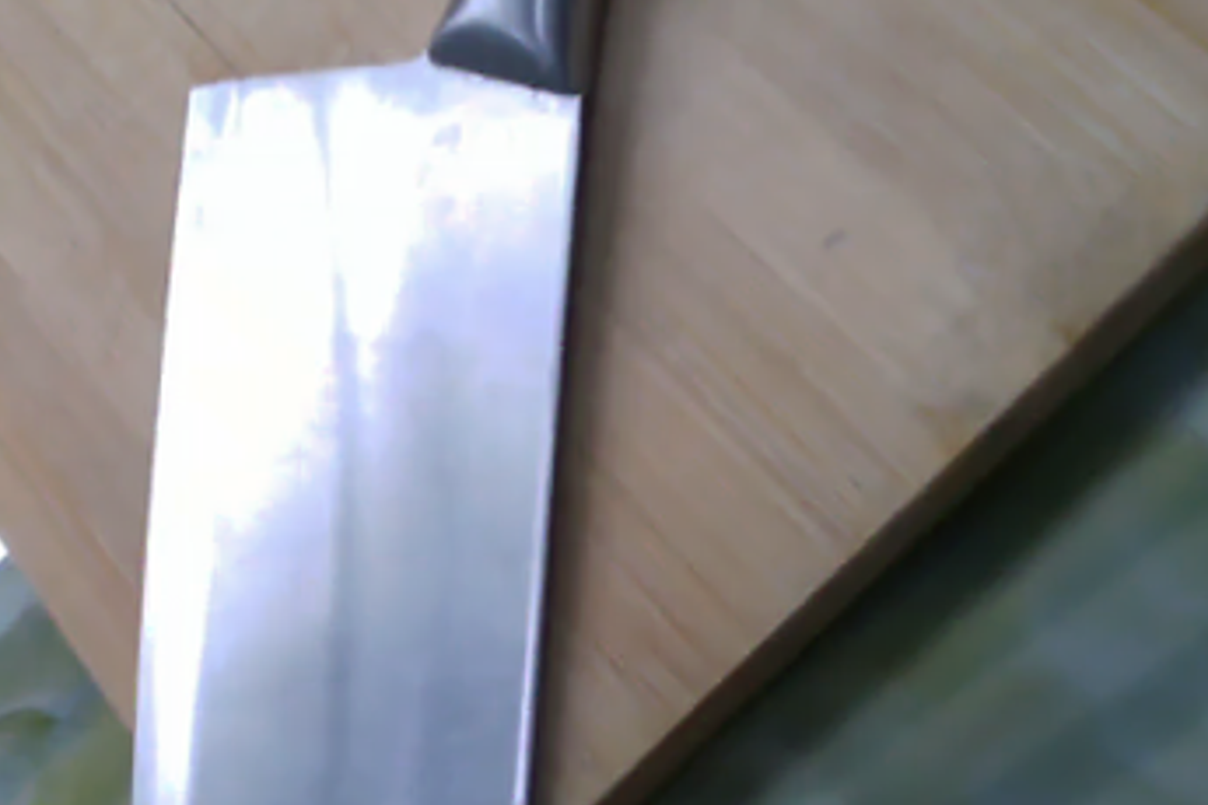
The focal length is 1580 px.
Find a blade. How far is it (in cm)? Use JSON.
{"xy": [379, 187], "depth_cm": 26.7}
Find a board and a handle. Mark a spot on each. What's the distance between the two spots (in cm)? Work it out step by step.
Board: at (922, 173), depth: about 23.4 cm
Handle: at (533, 50), depth: about 25.2 cm
Offset in the image plane: about 6.1 cm
Depth offset = 25.2 - 23.4 = 1.8 cm
Straight-line distance = sqrt(offset in the image plane^2 + depth offset^2) = sqrt(6.1^2 + 1.8^2) = 6.4 cm
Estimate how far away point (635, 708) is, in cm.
24.6
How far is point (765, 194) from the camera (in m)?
0.245
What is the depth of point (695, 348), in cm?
24.7
